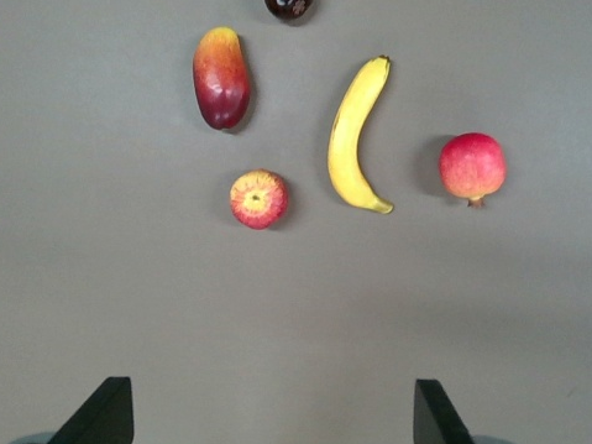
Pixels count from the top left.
The estimated depth of point <382, 151> from the camera is 0.613 m.
By my estimate, point <549, 355> is 0.625 m from the camera.
The range from the camera to point <462, 219> is 0.613 m.
Point <433, 207> appears at a camera distance of 0.615 m.
The estimated depth of point <470, 265> from the camera is 0.620 m.
The segment joining point <382, 151> and point <549, 355> has a length of 0.349 m.
Point <354, 207> appears at a camera distance of 0.626 m.
